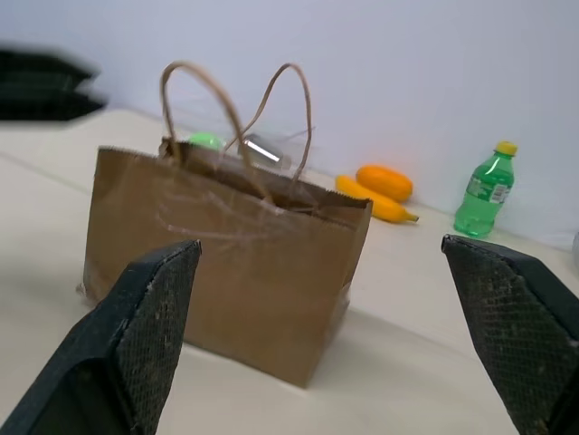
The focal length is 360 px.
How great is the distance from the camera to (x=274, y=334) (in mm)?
263

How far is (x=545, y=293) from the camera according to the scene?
0.219ft

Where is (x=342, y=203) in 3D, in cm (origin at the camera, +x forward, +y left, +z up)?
(26.1, -4.2, 1.0)

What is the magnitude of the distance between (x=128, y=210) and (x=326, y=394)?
20.2 cm

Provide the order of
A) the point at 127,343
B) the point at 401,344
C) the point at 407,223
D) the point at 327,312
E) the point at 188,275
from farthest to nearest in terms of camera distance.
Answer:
the point at 407,223
the point at 401,344
the point at 327,312
the point at 188,275
the point at 127,343

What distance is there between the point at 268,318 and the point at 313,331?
34 millimetres

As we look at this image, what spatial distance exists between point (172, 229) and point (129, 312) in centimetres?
20.3

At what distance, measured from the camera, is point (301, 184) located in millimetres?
267

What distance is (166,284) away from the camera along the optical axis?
0.077 metres

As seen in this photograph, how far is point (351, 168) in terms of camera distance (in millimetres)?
731

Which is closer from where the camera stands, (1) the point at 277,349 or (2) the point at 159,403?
(2) the point at 159,403

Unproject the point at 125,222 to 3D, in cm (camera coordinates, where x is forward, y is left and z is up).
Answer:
(26.8, 12.0, -0.4)

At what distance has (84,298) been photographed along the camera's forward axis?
0.308m

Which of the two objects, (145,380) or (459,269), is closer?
(145,380)

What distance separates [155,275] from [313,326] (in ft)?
0.645

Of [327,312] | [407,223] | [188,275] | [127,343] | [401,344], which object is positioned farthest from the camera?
[407,223]

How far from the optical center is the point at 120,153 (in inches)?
10.04

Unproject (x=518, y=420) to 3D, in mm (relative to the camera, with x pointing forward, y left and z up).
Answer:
(71, -47, -41)

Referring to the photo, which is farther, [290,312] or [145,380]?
[290,312]

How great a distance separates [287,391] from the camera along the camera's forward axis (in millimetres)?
265

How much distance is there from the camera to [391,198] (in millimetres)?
674

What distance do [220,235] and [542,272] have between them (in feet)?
0.663

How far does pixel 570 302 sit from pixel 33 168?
62.8cm
